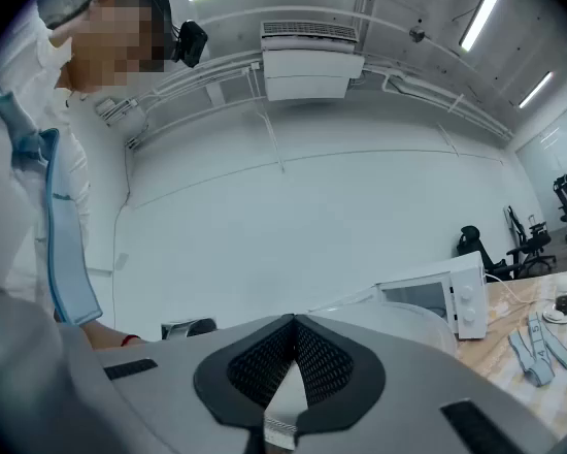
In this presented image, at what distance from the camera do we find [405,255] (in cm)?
108.8

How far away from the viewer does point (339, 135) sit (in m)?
1.483

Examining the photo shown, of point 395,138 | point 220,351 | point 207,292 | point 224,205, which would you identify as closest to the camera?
point 220,351

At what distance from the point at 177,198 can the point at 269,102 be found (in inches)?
61.12

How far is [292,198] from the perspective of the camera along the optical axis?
1.261 meters

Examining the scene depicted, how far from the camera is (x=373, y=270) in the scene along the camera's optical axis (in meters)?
1.066

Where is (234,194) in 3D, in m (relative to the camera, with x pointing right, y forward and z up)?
(-0.415, 1.293, 0.276)

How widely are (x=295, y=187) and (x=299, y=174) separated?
13.4cm

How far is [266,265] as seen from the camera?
3.645ft

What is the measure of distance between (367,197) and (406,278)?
0.915 meters

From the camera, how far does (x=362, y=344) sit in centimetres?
5.8

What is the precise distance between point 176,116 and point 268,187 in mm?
1536

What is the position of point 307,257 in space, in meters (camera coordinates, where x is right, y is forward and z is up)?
(0.177, 1.117, -0.223)

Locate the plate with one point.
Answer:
[406,319]

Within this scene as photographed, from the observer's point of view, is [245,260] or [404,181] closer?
[245,260]

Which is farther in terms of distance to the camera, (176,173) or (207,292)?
(176,173)

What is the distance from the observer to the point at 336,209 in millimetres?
1221

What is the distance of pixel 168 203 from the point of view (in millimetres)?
1309
